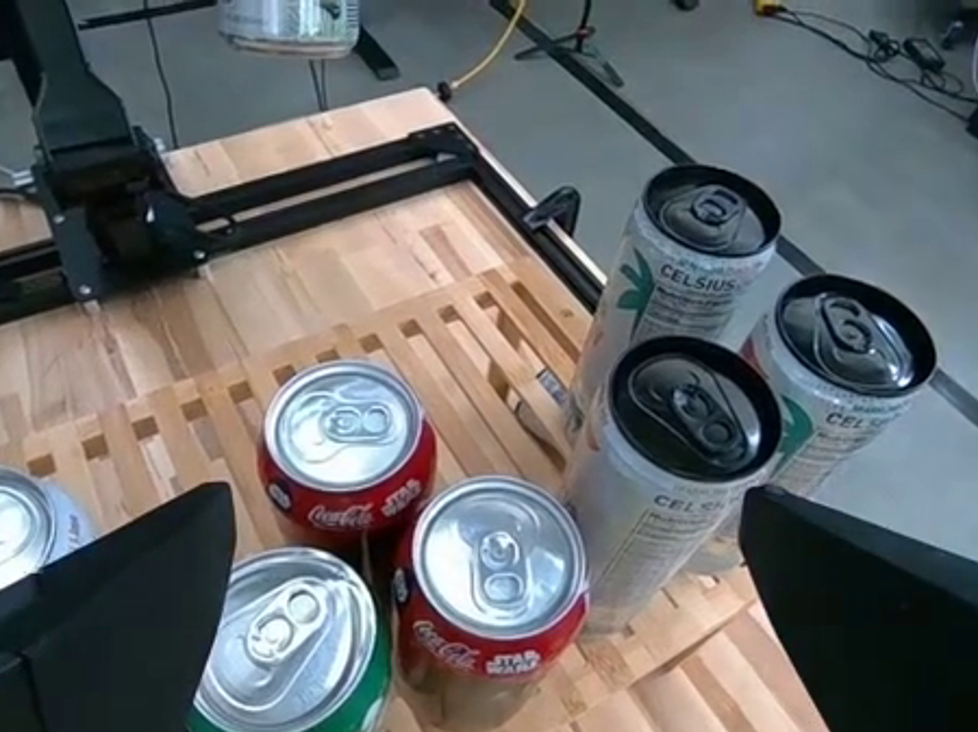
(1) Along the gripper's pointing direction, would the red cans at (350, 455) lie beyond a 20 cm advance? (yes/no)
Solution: no
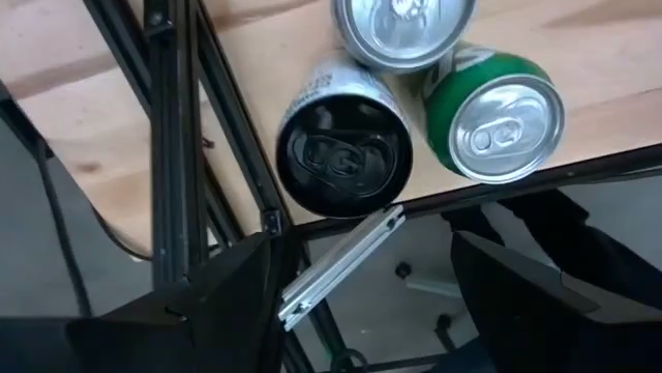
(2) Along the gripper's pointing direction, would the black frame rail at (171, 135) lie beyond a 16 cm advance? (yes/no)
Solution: no
